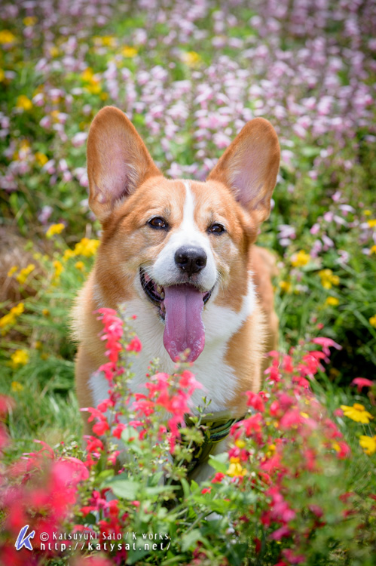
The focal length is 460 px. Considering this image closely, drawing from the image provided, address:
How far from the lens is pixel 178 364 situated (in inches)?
53.0

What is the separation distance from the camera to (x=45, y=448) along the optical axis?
1.78m

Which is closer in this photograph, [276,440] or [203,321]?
[276,440]

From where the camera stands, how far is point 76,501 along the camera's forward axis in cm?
143

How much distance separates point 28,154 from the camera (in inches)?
179

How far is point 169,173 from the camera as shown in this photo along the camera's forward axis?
3873 mm

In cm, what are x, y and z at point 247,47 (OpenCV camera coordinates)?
(79, -312, 615)

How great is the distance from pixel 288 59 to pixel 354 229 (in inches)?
118

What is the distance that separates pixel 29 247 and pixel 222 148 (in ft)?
6.11

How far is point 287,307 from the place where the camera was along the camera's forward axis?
3777mm

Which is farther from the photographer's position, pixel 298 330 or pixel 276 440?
pixel 298 330

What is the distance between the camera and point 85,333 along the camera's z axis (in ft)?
7.91

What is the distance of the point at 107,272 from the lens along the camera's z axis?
2334 mm

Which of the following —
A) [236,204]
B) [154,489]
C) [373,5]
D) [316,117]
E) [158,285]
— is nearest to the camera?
[154,489]

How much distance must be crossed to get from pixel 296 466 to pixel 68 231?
3.61 meters

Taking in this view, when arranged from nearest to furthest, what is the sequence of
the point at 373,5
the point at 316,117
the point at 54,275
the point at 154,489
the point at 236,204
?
the point at 154,489, the point at 236,204, the point at 54,275, the point at 316,117, the point at 373,5

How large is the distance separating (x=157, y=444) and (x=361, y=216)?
2972 mm

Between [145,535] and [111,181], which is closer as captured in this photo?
[145,535]

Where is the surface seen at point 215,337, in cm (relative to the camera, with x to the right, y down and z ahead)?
(14, 27, 229)

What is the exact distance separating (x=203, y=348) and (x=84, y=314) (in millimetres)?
723

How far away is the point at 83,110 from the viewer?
468 cm

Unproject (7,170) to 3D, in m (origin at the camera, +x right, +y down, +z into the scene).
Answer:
(-1.86, -1.16, 4.77)

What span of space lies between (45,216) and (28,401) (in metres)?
1.83
